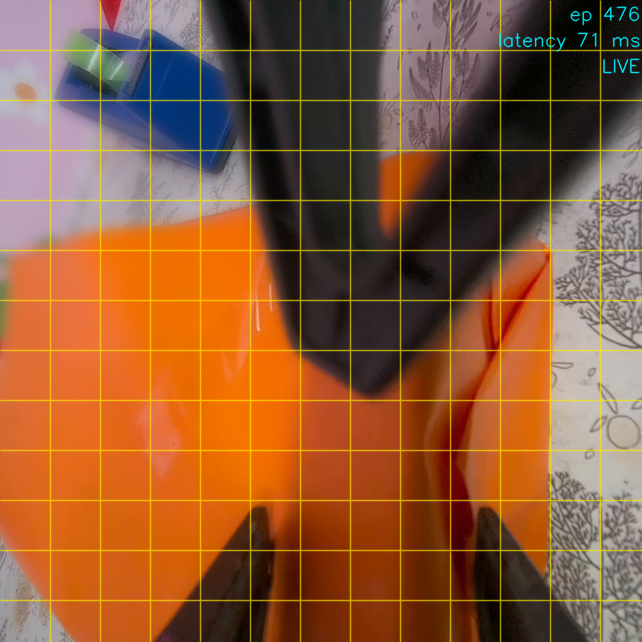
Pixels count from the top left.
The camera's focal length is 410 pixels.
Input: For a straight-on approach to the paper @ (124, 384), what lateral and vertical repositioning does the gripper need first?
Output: Left 7.7 cm / up 0.7 cm
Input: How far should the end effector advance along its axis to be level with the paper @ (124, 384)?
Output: Approx. 4.2 cm
